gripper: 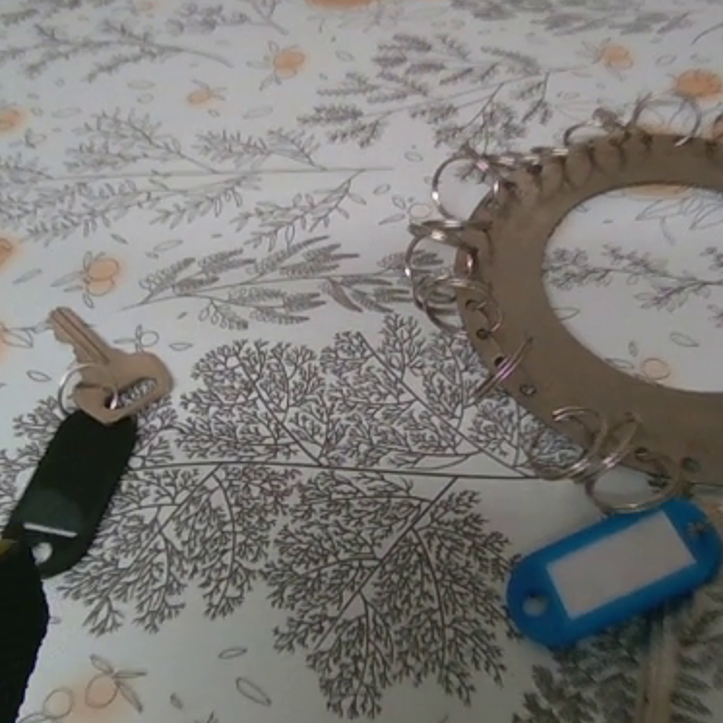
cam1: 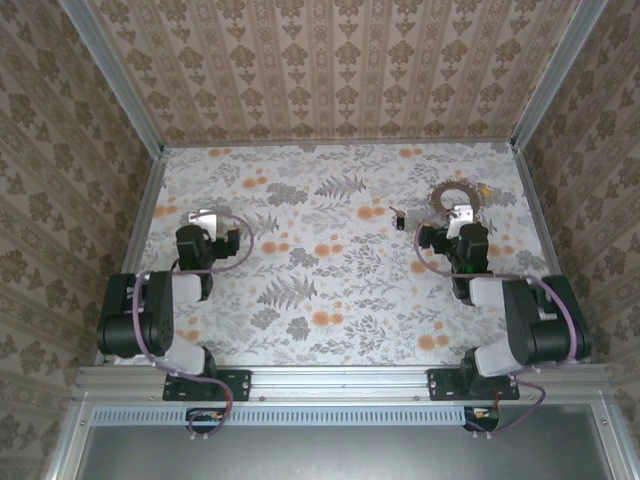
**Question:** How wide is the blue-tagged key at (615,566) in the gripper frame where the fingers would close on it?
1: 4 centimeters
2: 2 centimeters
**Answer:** 2

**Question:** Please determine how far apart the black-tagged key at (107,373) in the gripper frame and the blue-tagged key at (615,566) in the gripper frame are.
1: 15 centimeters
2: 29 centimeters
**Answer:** 1

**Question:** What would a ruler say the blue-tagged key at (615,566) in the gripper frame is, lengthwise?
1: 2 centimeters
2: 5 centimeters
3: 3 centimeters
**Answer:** 2

